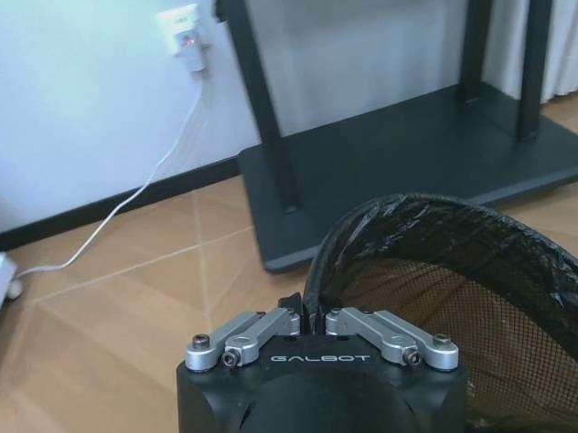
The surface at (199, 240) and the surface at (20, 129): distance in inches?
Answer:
18.9 inches
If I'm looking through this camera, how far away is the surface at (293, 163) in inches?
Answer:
34.4 inches
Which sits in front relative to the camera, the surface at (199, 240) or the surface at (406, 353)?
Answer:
the surface at (406, 353)
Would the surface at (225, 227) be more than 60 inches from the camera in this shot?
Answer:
no
